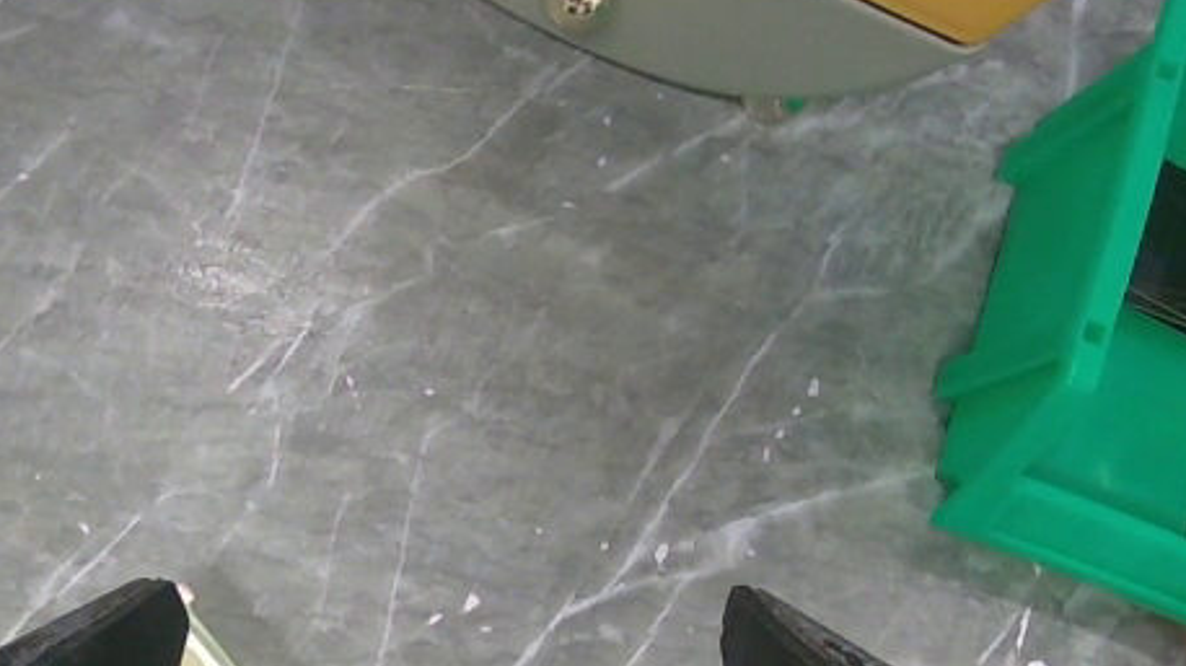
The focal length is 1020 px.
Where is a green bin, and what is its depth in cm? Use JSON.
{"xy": [1132, 454], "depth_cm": 37.5}
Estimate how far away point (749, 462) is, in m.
0.36
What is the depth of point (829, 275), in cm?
36.9
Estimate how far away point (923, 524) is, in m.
0.36
